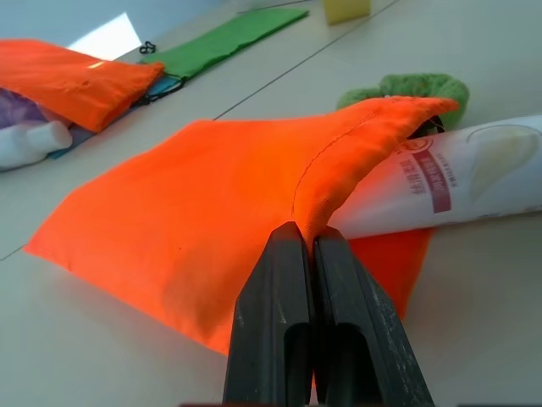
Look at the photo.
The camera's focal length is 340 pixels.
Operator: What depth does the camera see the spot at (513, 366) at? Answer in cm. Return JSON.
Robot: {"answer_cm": 9.4}
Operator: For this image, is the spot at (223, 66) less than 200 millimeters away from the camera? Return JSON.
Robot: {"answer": false}
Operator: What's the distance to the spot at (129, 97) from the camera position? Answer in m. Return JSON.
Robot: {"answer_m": 0.364}
